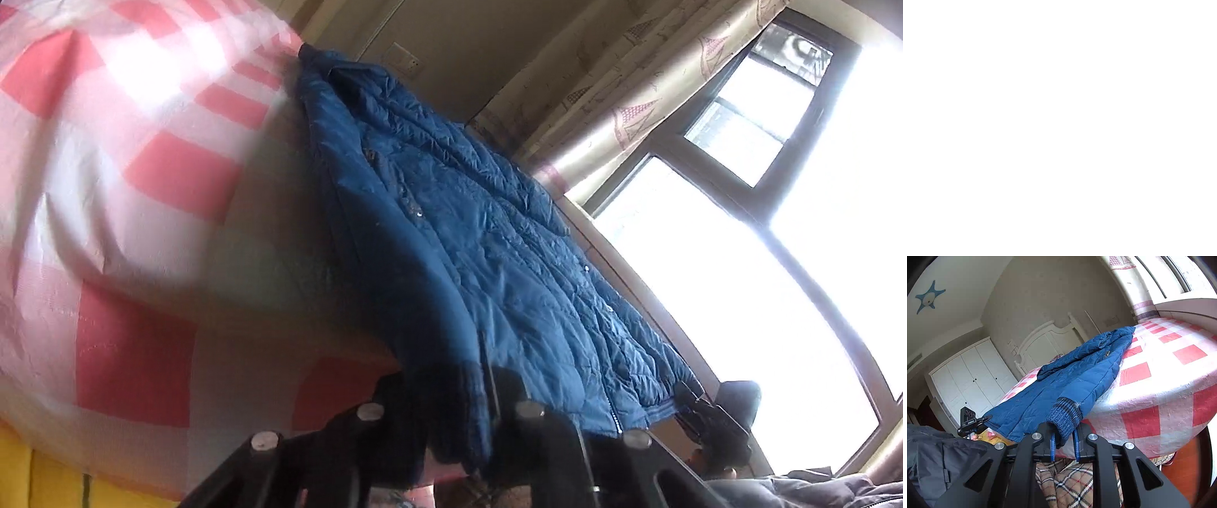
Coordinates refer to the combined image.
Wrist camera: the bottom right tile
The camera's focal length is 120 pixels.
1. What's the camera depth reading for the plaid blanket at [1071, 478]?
It's roughly 22 centimeters from the lens.
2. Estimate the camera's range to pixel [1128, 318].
It's roughly 104 centimeters from the lens.
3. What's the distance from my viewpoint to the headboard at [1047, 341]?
I'd estimate 167 centimeters.
